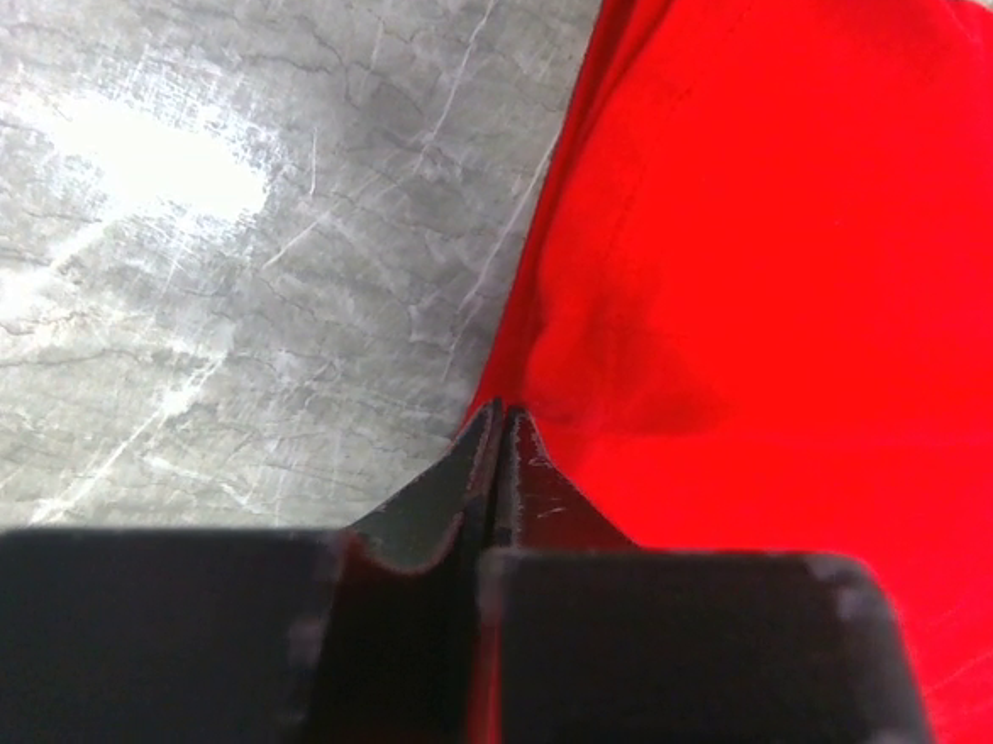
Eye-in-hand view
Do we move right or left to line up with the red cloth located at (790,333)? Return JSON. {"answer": "right"}
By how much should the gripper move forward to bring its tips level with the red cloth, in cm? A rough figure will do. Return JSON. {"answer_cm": 3}
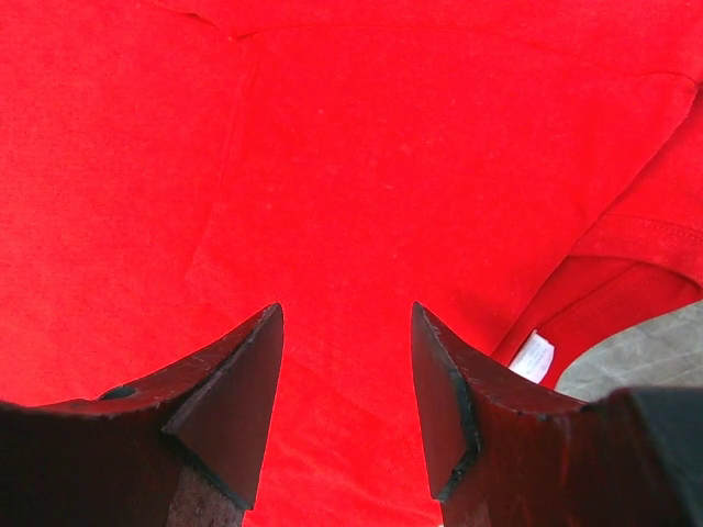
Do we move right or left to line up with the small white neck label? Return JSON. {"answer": "right"}
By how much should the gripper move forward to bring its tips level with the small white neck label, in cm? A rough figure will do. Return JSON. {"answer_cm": 2}
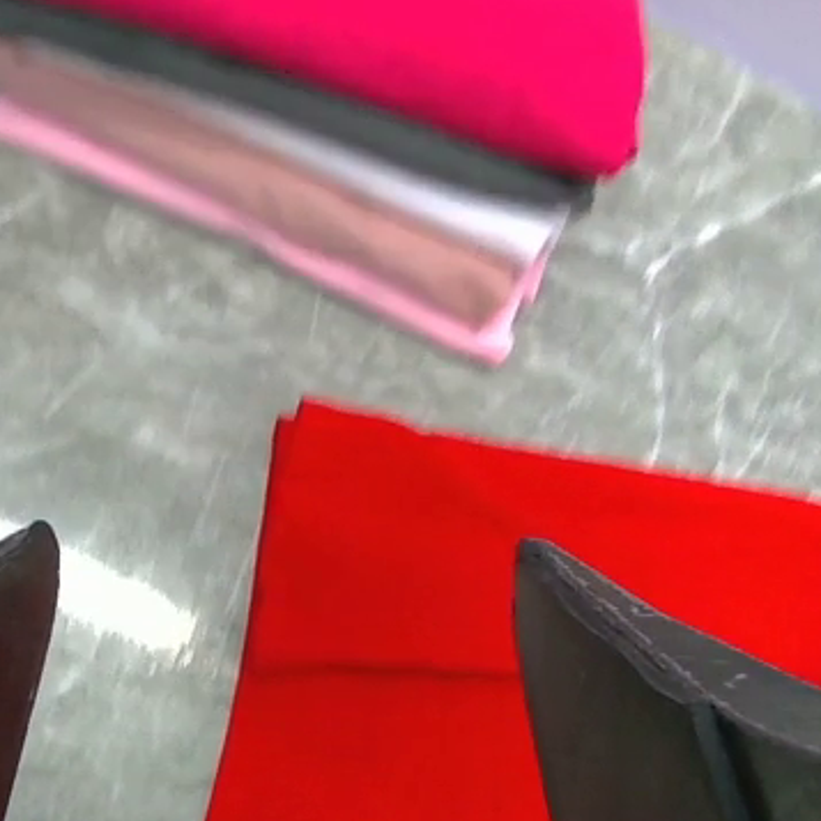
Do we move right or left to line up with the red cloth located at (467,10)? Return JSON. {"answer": "right"}
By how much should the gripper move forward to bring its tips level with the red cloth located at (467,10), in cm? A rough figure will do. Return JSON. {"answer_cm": 24}
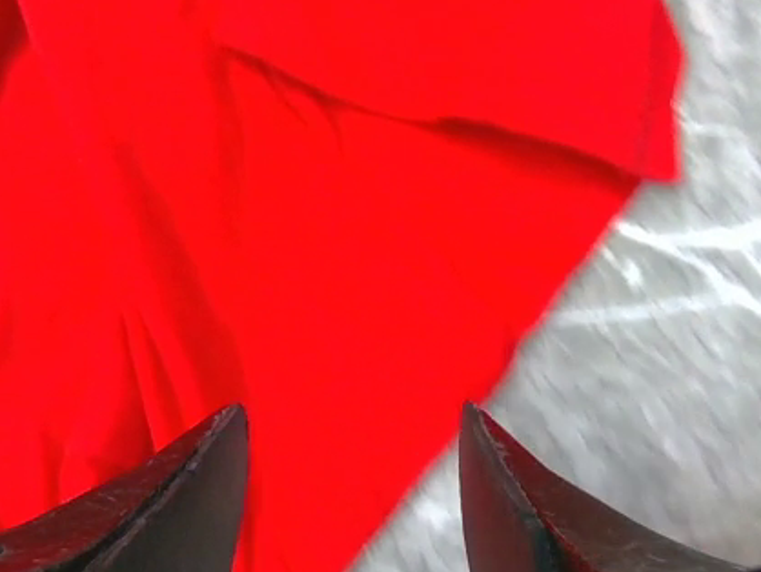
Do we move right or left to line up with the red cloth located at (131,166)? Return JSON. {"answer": "left"}
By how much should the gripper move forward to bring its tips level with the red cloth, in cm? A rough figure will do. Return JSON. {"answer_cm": 10}
